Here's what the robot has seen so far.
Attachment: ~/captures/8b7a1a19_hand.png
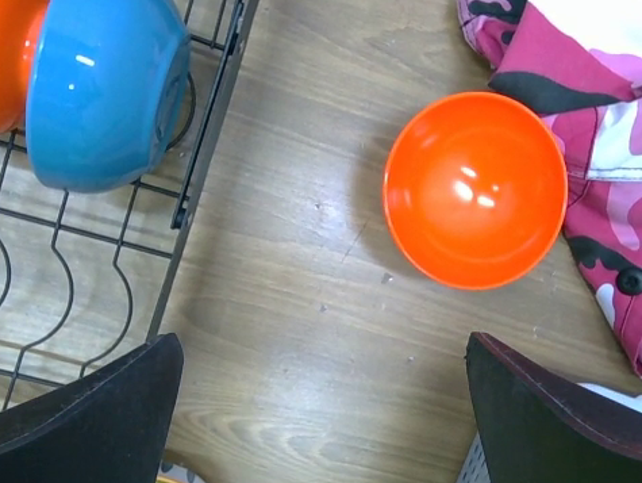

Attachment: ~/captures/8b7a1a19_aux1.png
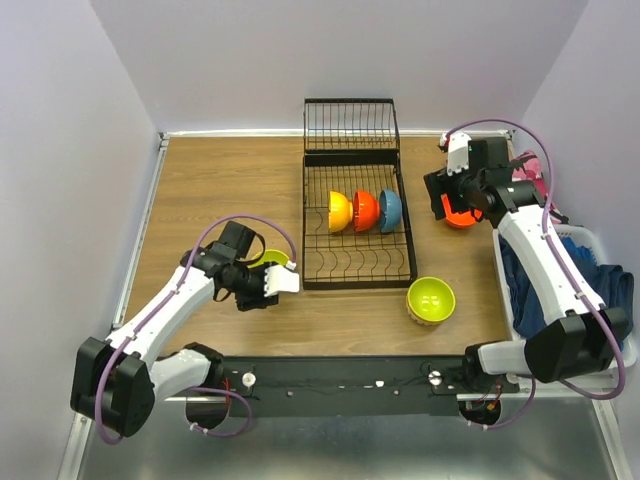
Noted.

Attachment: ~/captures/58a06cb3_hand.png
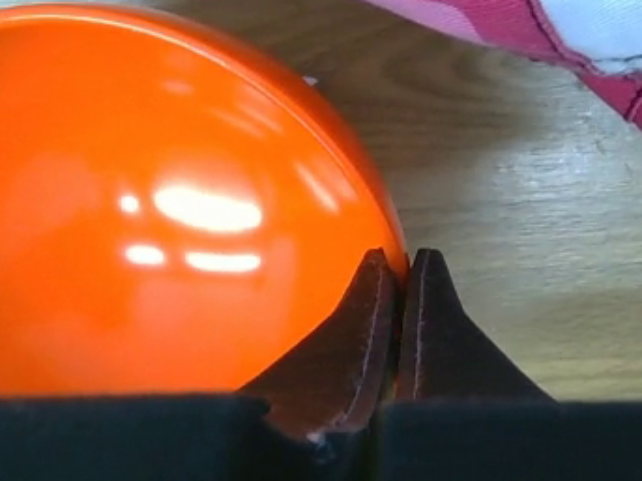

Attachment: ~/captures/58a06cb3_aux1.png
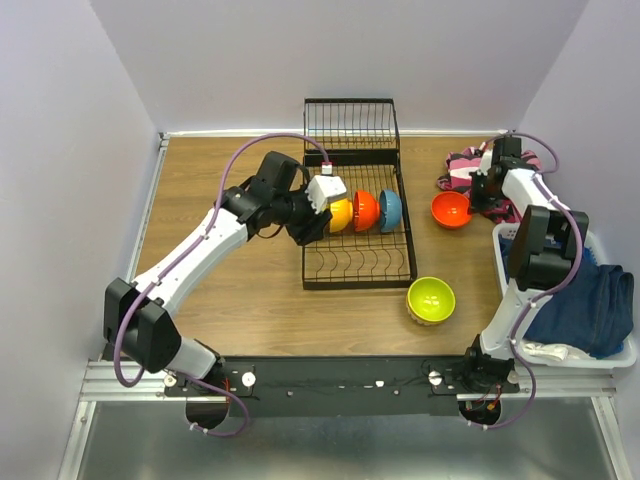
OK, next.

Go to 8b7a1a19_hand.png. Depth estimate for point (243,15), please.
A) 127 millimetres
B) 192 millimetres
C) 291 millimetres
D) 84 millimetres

C

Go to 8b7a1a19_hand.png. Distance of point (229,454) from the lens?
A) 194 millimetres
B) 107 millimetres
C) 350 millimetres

C

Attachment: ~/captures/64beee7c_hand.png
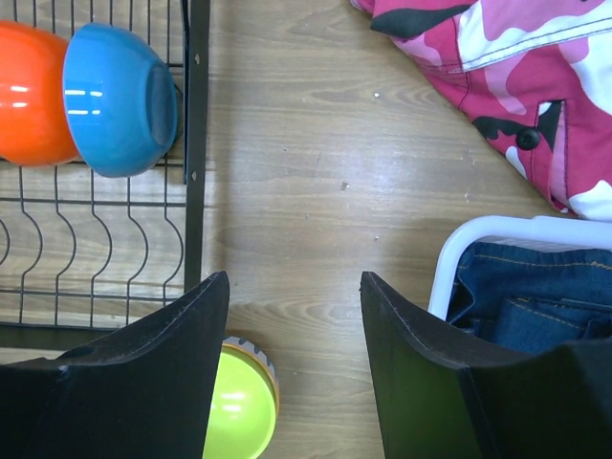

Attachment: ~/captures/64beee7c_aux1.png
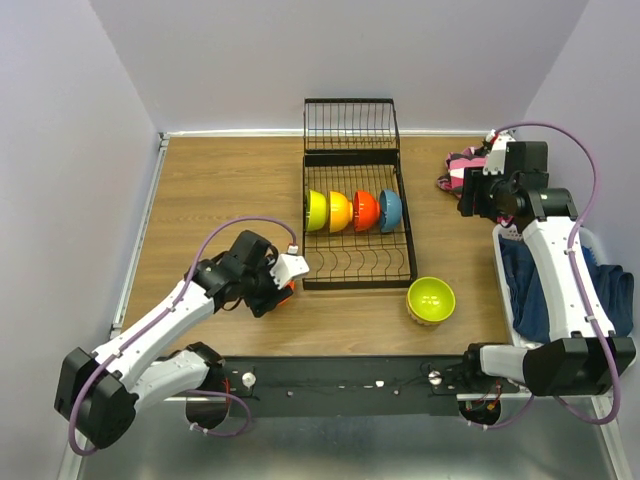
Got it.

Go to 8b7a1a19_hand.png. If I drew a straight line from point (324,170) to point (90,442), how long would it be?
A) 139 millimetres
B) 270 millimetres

B

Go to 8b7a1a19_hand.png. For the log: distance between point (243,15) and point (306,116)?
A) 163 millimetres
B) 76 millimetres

B

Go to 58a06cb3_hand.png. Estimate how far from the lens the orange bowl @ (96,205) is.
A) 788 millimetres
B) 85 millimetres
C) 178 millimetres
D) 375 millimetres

C

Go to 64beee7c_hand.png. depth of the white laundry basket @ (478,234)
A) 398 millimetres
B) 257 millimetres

B

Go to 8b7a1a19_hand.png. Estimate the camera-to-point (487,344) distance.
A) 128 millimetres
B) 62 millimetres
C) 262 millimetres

A

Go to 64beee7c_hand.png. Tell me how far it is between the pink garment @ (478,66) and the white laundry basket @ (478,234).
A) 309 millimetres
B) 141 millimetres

B

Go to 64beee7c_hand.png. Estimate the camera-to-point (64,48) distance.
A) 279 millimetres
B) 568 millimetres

A

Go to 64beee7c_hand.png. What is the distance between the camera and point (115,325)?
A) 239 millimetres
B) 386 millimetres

B

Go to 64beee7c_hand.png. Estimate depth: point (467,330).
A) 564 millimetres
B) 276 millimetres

B

